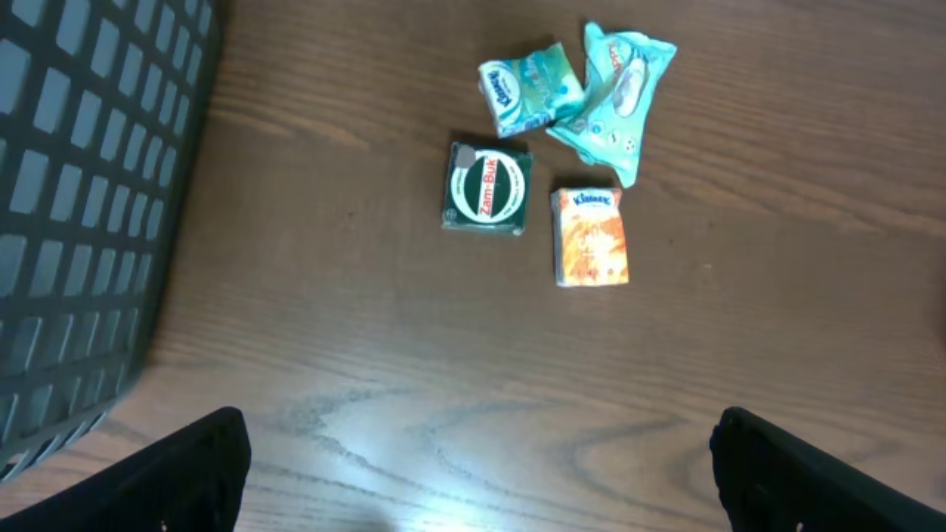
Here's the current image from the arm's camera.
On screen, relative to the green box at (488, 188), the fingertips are lower.
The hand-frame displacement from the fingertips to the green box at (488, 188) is 0.8 centimetres right, 3.4 centimetres down and 28.0 centimetres forward.
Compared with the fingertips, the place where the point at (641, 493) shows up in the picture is lower.
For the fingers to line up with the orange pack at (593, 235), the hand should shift 8.6 centimetres right.
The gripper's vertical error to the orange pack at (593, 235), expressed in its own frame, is 6.4 centimetres down.
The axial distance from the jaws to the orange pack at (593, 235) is 26.0 centimetres.
